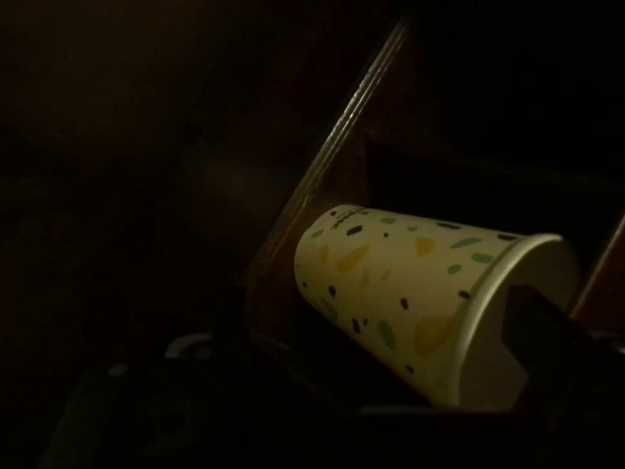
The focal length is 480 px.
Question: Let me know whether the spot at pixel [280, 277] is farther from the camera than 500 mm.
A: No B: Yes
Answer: A

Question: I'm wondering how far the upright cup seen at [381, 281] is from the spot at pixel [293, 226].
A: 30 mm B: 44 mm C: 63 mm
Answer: C

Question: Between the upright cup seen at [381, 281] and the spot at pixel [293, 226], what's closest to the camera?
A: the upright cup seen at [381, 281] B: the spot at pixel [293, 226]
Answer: A

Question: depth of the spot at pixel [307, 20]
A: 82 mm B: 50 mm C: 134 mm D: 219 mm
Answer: D

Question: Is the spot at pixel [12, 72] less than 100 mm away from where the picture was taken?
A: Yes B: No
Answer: B

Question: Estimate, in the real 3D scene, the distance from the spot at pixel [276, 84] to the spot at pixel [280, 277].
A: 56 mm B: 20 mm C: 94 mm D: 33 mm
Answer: C

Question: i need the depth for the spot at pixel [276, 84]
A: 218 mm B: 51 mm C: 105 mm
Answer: A

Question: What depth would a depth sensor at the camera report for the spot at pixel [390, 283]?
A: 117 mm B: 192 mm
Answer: B

